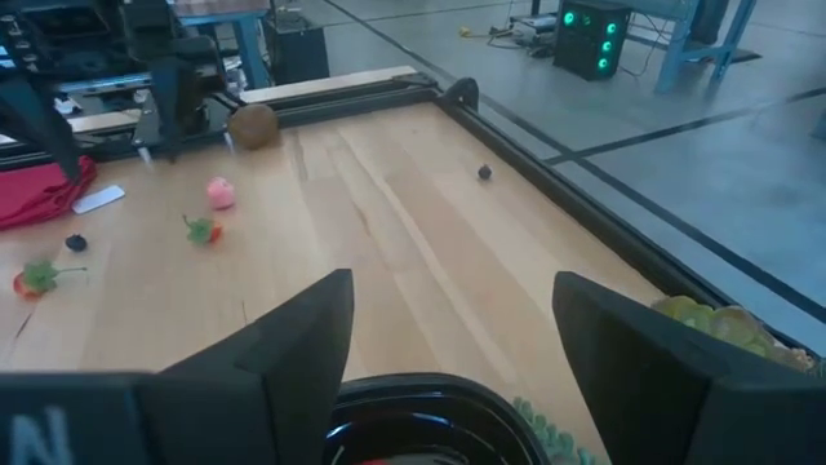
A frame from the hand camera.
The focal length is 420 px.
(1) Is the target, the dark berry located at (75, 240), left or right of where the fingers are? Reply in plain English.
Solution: Confirmed: left.
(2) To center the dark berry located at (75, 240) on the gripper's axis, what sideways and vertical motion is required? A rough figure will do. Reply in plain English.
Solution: Shift 13 inches left and 4 inches down.
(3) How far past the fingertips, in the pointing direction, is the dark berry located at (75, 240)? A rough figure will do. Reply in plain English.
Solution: Still 11 inches.
